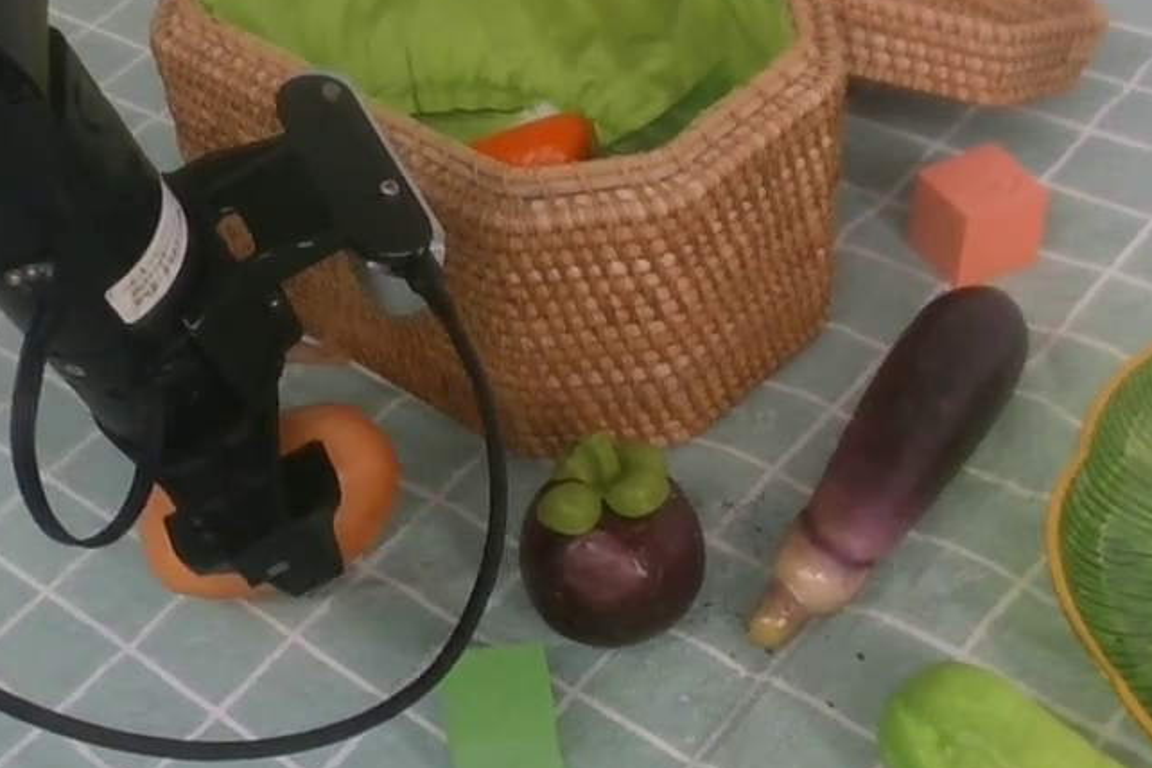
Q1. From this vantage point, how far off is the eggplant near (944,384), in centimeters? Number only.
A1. 56.7

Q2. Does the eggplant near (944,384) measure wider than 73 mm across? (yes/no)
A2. no

